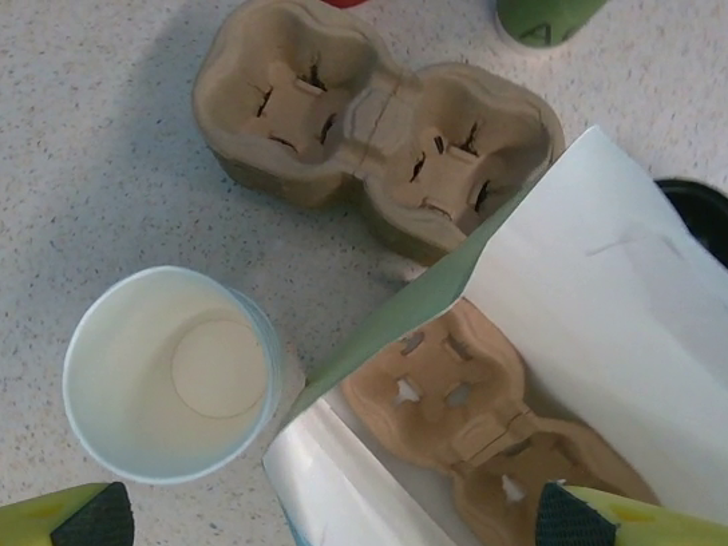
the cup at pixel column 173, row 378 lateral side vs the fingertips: Left
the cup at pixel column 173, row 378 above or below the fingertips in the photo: Above
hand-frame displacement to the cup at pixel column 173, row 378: Left: 9.7cm / down: 10.0cm / forward: 19.4cm
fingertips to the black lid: 36.0cm
